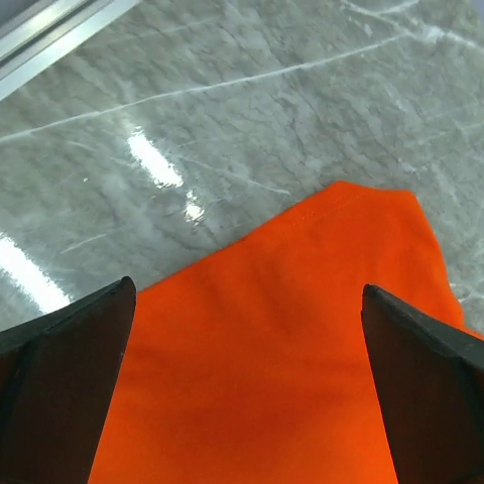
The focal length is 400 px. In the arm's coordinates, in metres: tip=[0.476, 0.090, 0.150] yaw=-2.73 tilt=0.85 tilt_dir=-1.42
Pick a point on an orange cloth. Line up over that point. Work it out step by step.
Orange cloth: at (245, 387)
Going straight down, the gripper lands at: (201, 257)
Gap right in the picture ≈ 0.032 m
Gap up in the picture ≈ -0.098 m
Picture right, in the arm's axes = (cos(yaw), sin(yaw)) = (cos(-2.73), sin(-2.73)) = (-0.916, -0.400)
Picture up, in the arm's axes = (-sin(yaw), cos(yaw)) = (0.400, -0.916)
Move = gap right * picture right + gap up * picture up = 0.032 * (-0.916, -0.400) + (-0.098) * (0.400, -0.916) = (-0.069, 0.077) m
New position = tip + move = (0.476, 0.090) + (-0.069, 0.077) = (0.407, 0.167) m
Distance to move = sqrt((-0.069)^2 + 0.077^2) = 0.103 m
Lined up before the move (within 0.02 m)? 0.103 >= 0.02, so no
